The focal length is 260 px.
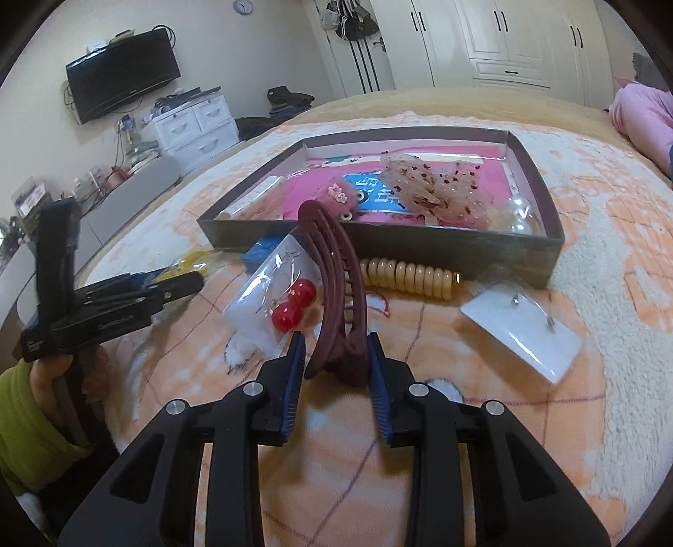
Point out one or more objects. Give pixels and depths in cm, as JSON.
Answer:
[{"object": "dark red hair clip", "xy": [332, 286], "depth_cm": 11.1}]

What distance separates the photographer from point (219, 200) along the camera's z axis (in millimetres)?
257

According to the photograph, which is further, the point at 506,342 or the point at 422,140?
the point at 422,140

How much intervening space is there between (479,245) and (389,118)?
1.716ft

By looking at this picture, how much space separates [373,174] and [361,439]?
0.872ft

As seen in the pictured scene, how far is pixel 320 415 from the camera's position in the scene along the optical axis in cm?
10.5

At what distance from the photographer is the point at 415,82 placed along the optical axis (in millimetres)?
1910

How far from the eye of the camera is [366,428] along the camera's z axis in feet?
0.315

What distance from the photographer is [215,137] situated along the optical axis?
4.441 feet

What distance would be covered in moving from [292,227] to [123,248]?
0.403m

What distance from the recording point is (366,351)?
0.097 m

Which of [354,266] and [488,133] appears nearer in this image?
[354,266]

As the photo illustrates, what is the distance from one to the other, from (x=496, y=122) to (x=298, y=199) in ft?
1.487

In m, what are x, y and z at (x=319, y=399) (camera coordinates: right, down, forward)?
(-0.007, 0.057, 0.112)

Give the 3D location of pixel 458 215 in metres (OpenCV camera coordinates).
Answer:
(0.090, -0.044, 0.167)

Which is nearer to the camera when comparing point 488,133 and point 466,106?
point 488,133

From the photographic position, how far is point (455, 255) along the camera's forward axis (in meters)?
0.135

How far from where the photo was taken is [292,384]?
0.265ft
